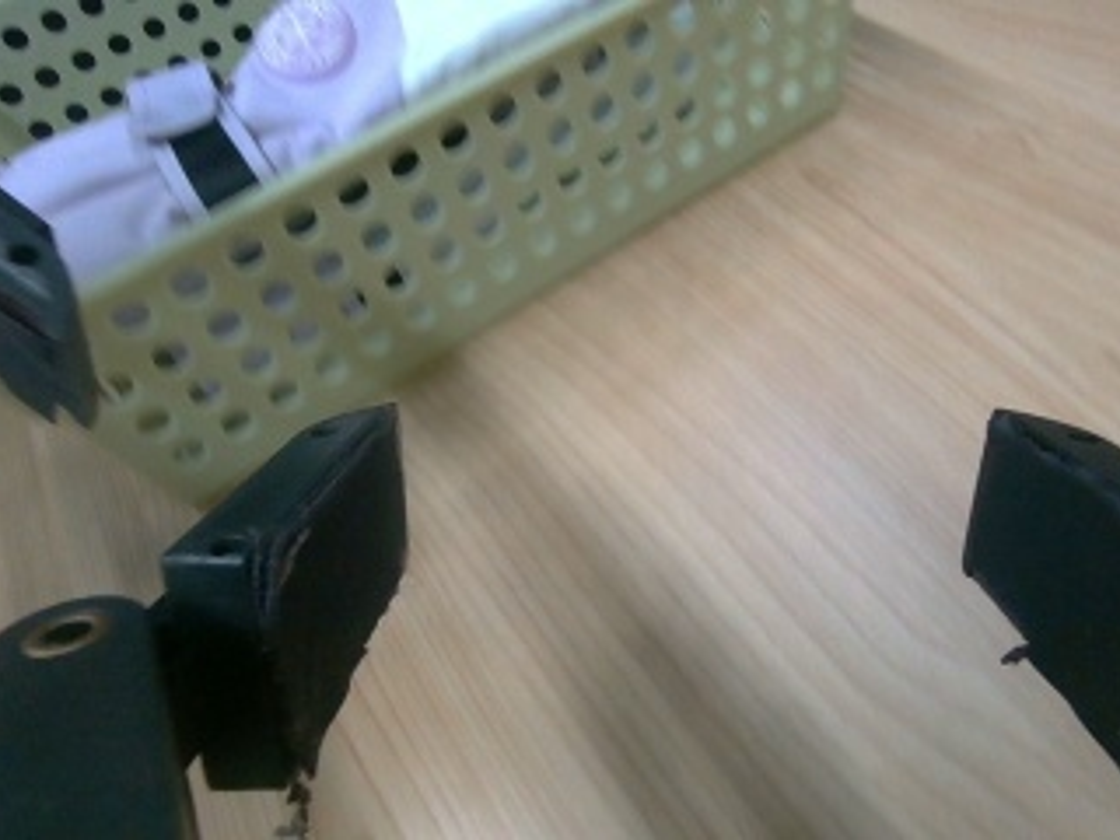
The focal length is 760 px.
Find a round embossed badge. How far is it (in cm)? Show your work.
Position in the image: (306, 40)
Opposite edges: (257, 40), (355, 40)
Size in the image = 355 − 257 = 98 px
Physical size ≈ 3.0 cm
Depth = focal length × physical size ÷ size in the image = 760 × 3.0 ÷ 98 = 23.3 cm
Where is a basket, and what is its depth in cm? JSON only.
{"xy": [260, 327], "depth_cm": 20.1}
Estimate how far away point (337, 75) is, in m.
0.232
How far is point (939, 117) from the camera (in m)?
0.276
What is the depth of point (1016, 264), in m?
0.232
